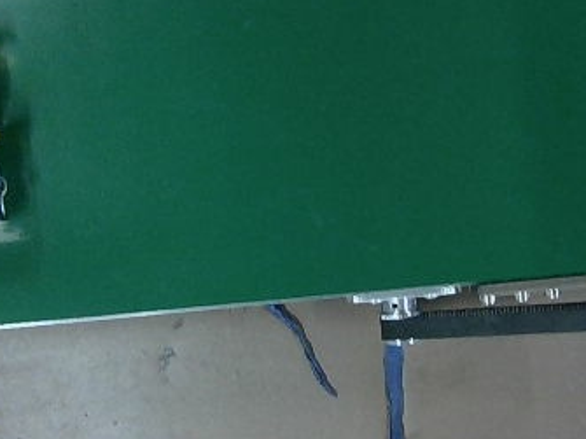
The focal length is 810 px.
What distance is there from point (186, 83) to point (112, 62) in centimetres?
3.3

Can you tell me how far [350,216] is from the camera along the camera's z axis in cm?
34.8

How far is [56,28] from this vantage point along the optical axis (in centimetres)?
35.7

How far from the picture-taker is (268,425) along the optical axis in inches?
16.53

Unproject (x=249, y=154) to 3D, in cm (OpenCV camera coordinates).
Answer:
(-1.9, -2.8, 35.1)

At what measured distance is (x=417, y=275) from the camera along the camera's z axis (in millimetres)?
344

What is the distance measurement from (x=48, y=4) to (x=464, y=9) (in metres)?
0.177

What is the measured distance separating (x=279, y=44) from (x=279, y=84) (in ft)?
0.056

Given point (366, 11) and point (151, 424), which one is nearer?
point (366, 11)

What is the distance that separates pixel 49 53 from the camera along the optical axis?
358 millimetres

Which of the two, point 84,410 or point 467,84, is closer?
point 467,84

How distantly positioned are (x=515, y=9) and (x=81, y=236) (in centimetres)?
20.9

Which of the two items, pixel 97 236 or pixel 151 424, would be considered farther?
pixel 151 424

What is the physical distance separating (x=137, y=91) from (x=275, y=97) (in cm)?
5.9

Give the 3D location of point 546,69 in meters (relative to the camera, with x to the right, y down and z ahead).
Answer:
(0.108, -0.064, 0.344)

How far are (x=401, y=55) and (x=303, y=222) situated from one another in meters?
0.083

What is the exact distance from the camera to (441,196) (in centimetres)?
34.5

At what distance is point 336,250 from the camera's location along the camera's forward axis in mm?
348

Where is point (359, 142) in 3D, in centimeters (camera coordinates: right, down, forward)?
(2.8, -3.3, 34.8)

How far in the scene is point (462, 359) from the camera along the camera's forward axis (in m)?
0.413

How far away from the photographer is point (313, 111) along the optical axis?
350 mm
